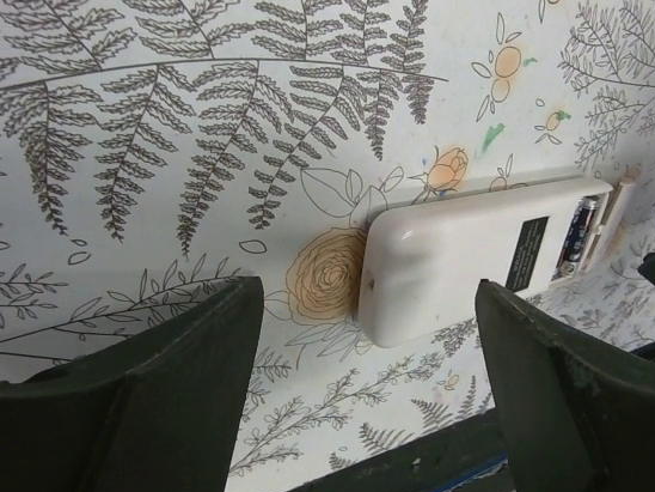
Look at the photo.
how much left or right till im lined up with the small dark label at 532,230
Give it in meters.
0.066 m to the right
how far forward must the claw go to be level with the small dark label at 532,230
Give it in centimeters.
4.2 cm
